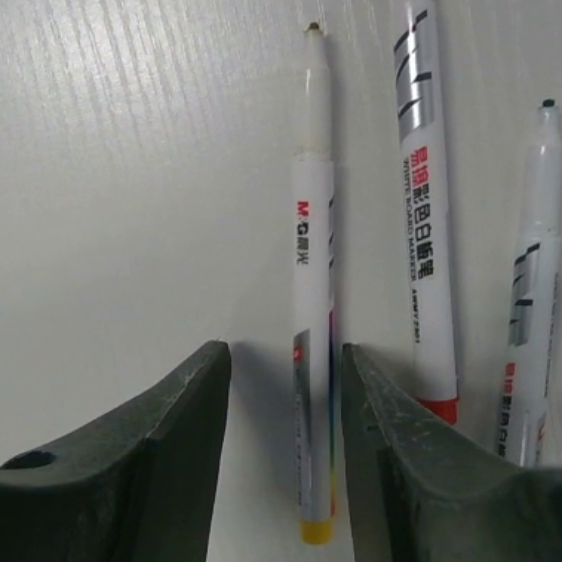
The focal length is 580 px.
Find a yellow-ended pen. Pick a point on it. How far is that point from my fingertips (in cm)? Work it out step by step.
Where the fingertips would meet: at (312, 360), depth: about 14.9 cm
Yellow-ended pen: at (313, 298), depth: about 14.7 cm
Forward = object depth - fingertip depth = 14.7 - 14.9 = -0.2 cm
Right of the fingertips: about 0.0 cm
Down from the fingertips: about -1.6 cm
Straight-line distance = sqrt(forward^2 + right^2 + down^2) = sqrt((-0.2)^2 + 0.0^2 + (-1.6)^2) = 1.6 cm
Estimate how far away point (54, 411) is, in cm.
16.2
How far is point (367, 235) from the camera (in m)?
0.143
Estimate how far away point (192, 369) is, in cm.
12.0
